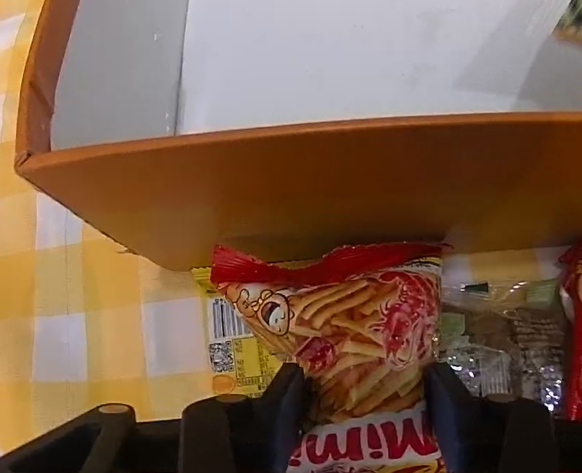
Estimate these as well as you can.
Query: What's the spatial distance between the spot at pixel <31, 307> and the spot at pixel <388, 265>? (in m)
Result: 0.171 meters.
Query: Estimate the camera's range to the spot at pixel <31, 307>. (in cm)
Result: 23.3 centimeters.
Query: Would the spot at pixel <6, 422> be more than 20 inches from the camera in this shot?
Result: No.
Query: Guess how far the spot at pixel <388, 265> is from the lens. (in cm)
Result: 16.1 centimeters.
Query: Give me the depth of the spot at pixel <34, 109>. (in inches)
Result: 5.0 inches.
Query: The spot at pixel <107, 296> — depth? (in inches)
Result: 9.1 inches.
